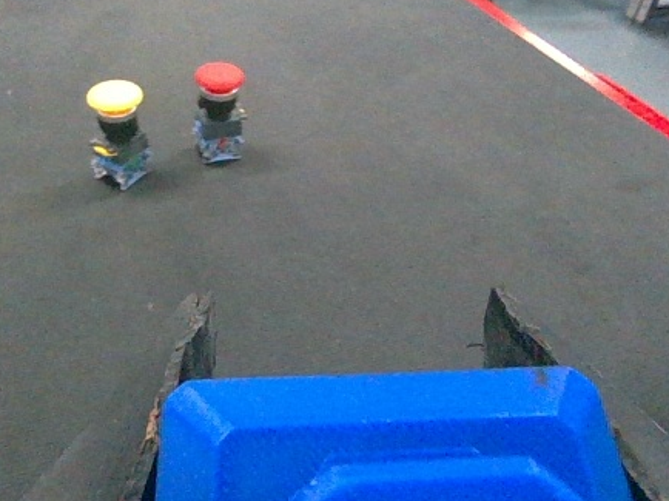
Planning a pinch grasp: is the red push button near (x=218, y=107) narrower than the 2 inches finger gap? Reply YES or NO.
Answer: YES.
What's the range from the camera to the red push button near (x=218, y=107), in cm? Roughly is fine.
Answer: Approx. 50 centimetres.
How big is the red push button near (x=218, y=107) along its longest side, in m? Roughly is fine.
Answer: Approx. 0.08 metres.
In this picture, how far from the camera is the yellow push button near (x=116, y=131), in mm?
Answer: Approx. 461 millimetres.
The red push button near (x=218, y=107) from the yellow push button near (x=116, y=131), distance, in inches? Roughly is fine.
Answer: Approx. 3 inches.
